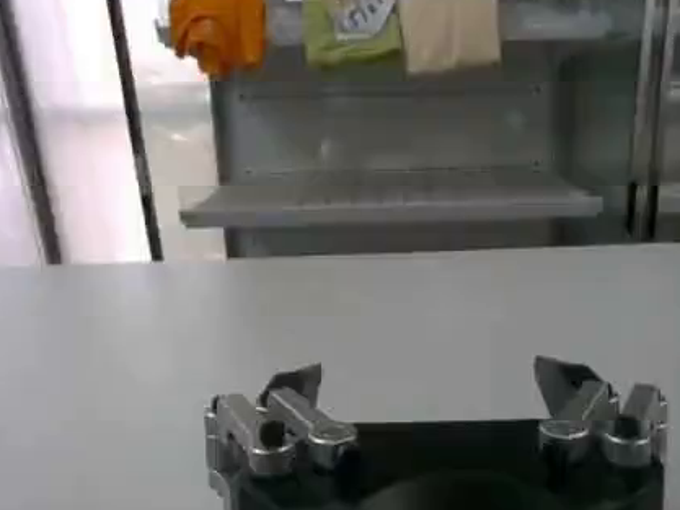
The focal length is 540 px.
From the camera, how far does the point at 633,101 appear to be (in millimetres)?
945

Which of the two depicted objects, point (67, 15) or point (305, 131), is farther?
point (67, 15)

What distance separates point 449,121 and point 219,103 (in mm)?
619

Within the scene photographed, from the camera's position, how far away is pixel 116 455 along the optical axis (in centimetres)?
30.8

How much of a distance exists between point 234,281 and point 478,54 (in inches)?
29.21

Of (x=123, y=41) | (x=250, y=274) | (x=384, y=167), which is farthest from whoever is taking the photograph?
(x=384, y=167)

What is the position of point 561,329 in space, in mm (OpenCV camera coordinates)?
(173, 58, 400)

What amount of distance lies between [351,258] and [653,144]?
0.700m

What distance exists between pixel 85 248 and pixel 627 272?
1.836 metres

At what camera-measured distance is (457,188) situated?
1.258m

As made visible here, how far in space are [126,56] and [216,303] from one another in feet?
2.287

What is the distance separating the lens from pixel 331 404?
1.096 ft

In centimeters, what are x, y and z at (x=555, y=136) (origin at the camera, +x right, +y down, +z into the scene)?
(58.4, -32.4, 140.1)

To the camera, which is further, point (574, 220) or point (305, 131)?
point (305, 131)

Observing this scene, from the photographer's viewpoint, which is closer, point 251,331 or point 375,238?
point 251,331

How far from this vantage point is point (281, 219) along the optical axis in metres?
1.186

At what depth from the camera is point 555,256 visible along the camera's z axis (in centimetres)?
57.1

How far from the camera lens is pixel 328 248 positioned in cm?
154.6

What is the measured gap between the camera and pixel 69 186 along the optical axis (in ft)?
6.224

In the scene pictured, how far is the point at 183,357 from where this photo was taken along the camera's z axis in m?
0.413

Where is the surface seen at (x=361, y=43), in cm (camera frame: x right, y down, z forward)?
(4.4, -41.0, 105.4)

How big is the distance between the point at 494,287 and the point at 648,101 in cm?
67.6

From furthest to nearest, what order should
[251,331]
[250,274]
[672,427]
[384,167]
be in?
[384,167], [250,274], [251,331], [672,427]
